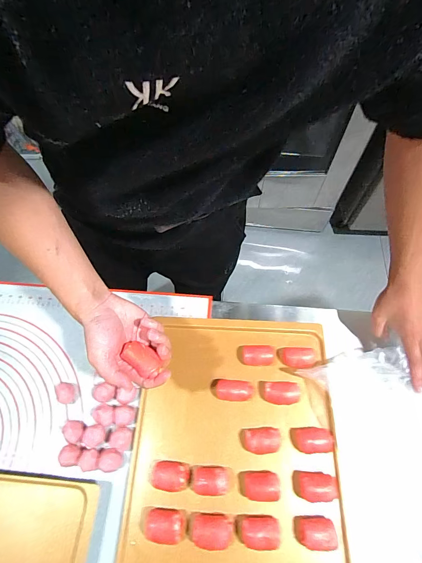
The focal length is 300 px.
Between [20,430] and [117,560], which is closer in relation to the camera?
[117,560]

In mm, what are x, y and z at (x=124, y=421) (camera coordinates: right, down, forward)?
(-137, 220, 478)

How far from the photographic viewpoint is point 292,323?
1.864 feet

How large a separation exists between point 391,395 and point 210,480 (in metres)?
0.322

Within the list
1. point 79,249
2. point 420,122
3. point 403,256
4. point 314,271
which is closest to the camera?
point 420,122

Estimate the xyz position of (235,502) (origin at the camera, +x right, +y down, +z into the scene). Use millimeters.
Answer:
(35, 322, 442)

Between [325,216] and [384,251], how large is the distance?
1.126ft

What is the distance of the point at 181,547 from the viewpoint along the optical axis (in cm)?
42.1

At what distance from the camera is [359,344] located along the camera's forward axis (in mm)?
555

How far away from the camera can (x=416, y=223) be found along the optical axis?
0.414 metres

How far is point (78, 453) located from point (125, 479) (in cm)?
8.0

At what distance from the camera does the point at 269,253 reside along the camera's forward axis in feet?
5.250

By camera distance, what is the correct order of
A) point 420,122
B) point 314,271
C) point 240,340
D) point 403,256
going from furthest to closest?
point 314,271, point 240,340, point 403,256, point 420,122

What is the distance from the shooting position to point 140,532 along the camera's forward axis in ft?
1.400

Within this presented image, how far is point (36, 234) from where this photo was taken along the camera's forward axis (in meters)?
0.371

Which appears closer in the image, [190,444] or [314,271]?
[190,444]

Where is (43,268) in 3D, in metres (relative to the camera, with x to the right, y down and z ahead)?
(-0.207, -0.017, 0.376)

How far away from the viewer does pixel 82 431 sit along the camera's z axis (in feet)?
1.544

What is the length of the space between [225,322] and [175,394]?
0.507 ft

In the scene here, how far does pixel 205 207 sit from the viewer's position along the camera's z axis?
44.0cm

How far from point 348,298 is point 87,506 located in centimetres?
135.8

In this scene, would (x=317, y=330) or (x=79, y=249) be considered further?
(x=317, y=330)

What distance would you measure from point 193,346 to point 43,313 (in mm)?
295
